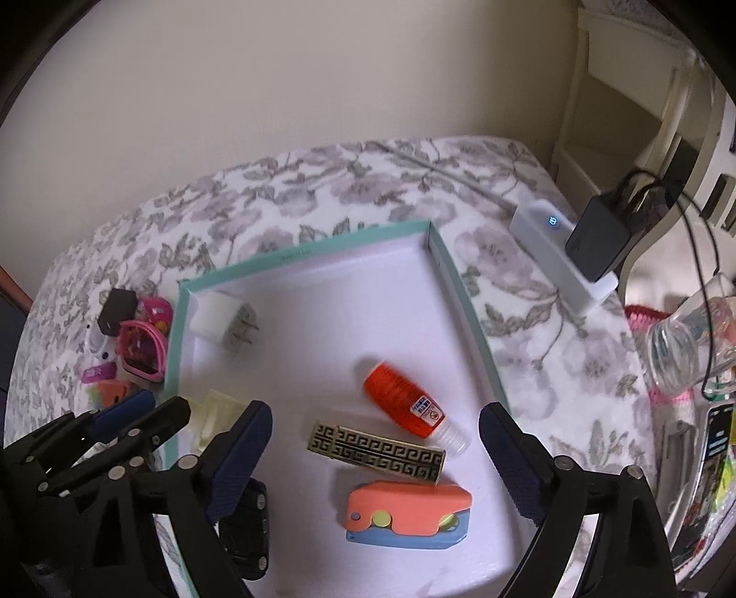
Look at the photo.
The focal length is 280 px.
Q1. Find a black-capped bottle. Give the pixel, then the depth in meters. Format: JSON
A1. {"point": null, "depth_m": null}

Q2. Give a pixel on a white charger, and its distance along the optical axis in meters. Format: JSON
A2. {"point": [225, 322], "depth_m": 0.193}

Q3. What is the Euclidean distance between point 287,134 and point 561,132, in meters? Format: JSON
A3. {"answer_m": 0.444}

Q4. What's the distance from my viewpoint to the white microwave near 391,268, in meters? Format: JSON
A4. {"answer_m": null}

